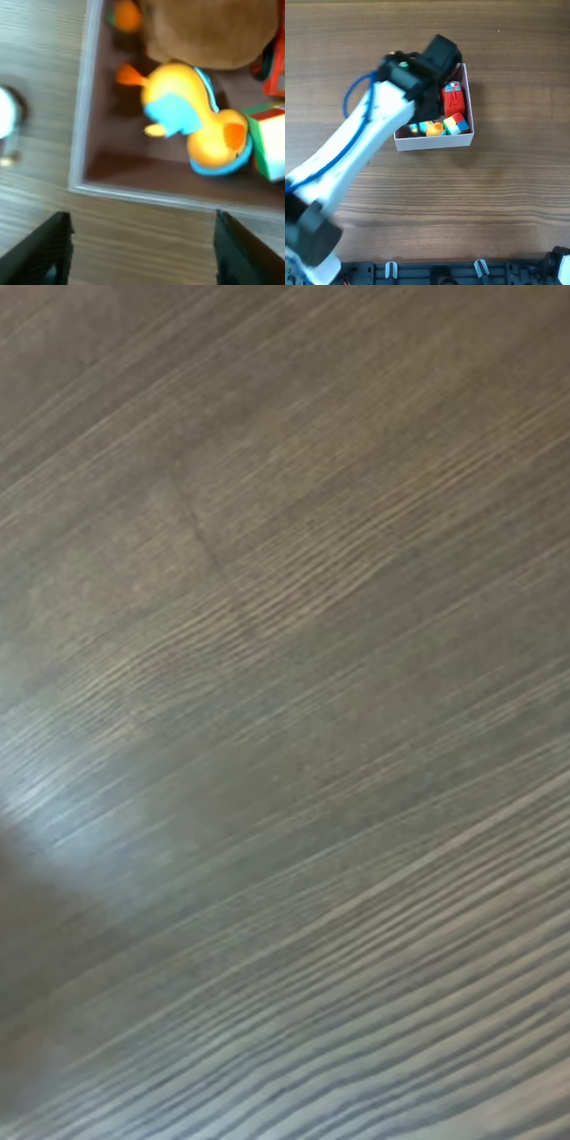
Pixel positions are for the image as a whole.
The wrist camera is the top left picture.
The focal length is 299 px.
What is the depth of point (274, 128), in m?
0.220
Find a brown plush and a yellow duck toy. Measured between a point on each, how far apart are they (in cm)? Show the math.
Brown plush: at (212, 5), depth ≈ 17.9 cm
Yellow duck toy: at (195, 120), depth ≈ 22.5 cm
Offset across the image ≈ 6.9 cm
Depth offset = 22.5 - 17.9 = 4.6 cm
Straight-line distance = sqrt(offset across the image^2 + depth offset^2) = sqrt(6.9^2 + 4.6^2) = 8.3 cm
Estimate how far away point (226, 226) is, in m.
0.083
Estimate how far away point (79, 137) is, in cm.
19.1
